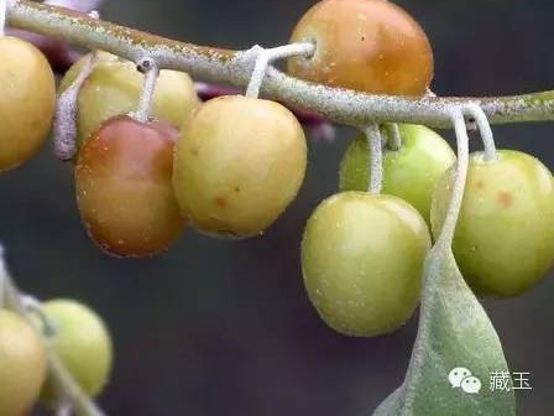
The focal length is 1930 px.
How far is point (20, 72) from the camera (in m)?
0.17
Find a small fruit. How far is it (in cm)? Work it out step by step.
Location: (364, 46)
Edge pixels: (294, 30), (433, 63)
Size in the image = √((433 − 294)² + (63 − 30)²) = 143 px
True size ≈ 1.2 cm
Depth = focal length × true size ÷ size in the image = 1930 × 1.2 ÷ 143 = 16.2 cm
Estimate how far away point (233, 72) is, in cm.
16.4
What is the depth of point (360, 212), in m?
0.16
